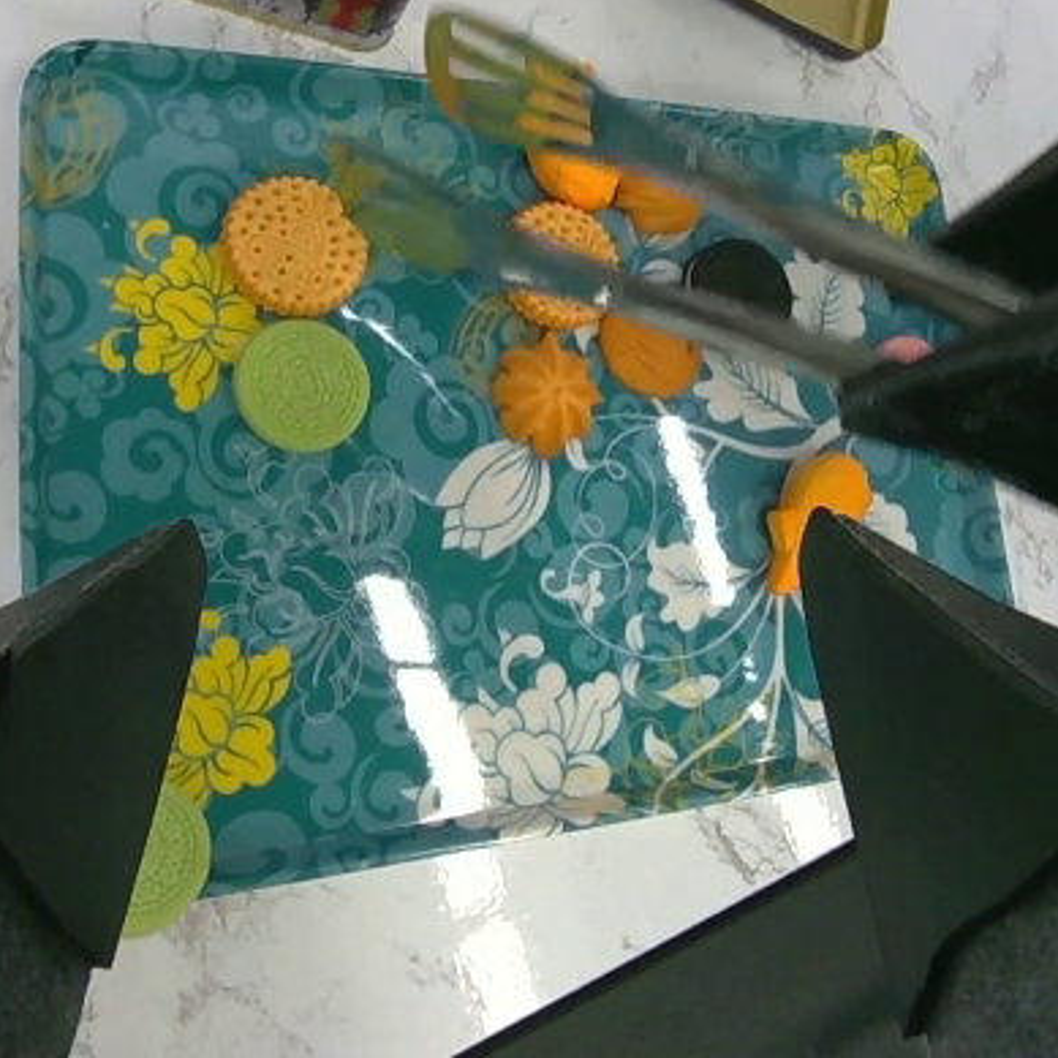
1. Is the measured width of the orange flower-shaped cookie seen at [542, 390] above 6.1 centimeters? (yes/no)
no
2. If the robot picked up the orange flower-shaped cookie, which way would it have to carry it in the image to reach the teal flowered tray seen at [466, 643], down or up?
down
